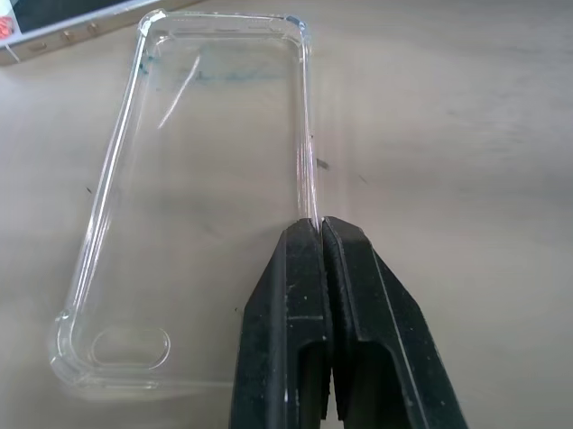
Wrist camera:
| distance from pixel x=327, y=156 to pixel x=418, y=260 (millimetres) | 41 |
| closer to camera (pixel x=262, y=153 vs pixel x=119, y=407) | pixel x=119, y=407 |
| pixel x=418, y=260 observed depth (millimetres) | 98 |
